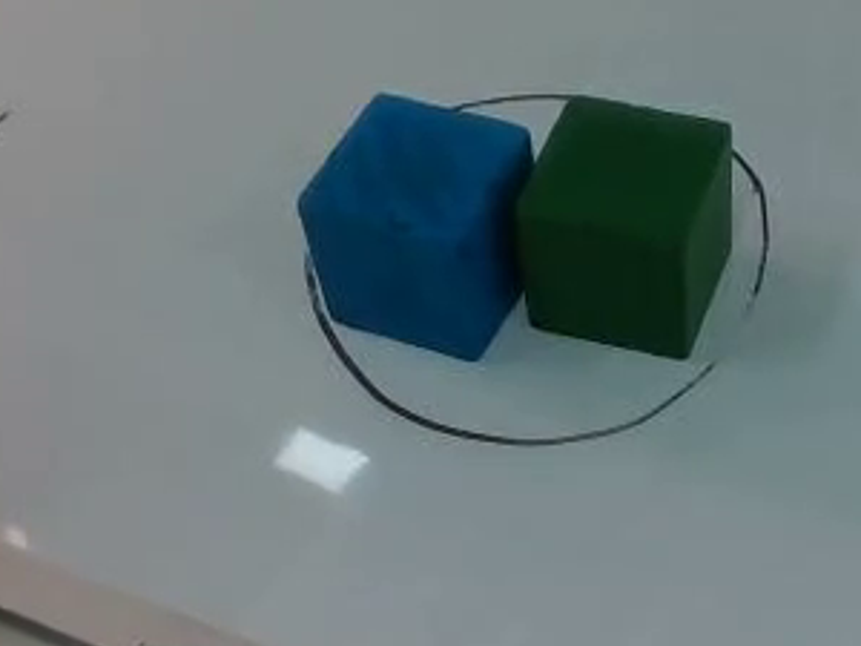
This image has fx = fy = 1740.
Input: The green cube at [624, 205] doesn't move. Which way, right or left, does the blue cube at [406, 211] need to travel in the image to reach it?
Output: right
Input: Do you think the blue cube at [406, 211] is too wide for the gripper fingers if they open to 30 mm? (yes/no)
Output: Yes
